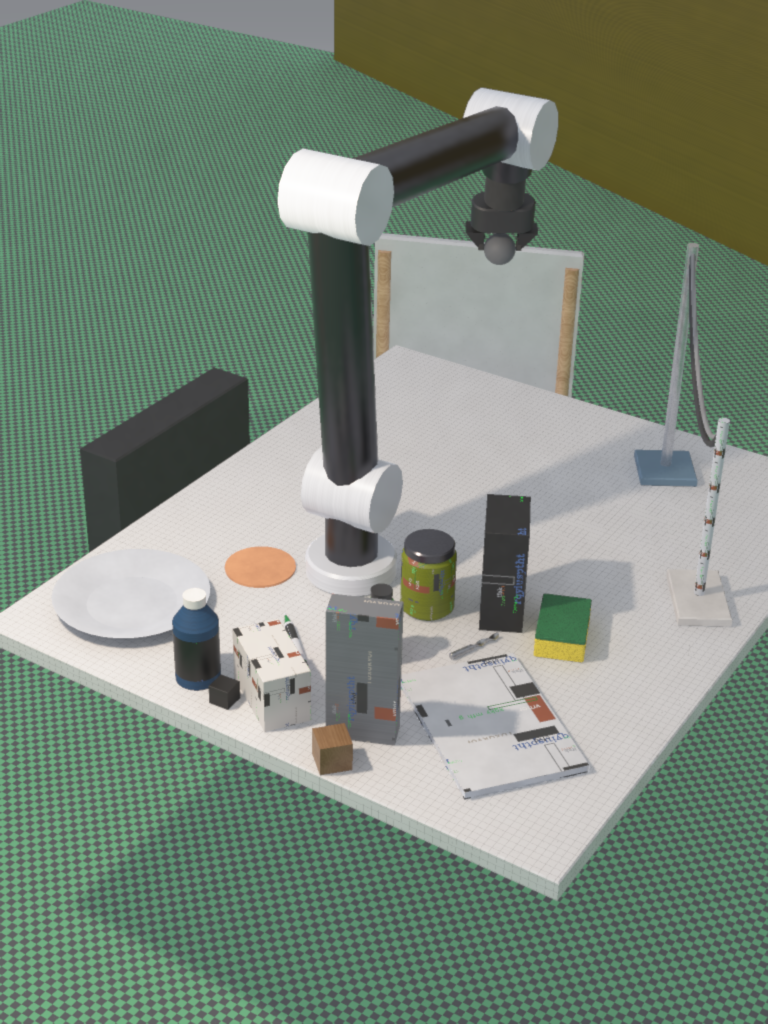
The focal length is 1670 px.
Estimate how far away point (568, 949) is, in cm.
287.2
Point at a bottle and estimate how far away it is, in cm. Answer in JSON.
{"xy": [196, 642], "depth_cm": 216.8}
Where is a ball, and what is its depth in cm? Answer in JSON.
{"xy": [499, 248], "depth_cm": 260.8}
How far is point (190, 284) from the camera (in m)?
5.193
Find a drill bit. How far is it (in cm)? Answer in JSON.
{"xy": [472, 646], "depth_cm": 229.1}
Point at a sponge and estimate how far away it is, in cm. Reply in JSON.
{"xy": [562, 627], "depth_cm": 228.6}
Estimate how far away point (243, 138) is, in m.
6.343
